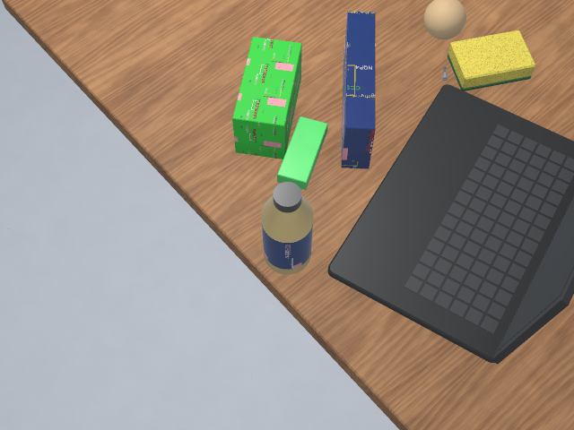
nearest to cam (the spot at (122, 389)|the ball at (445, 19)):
ball at (445, 19)
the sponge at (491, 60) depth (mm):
1071
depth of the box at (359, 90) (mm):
973
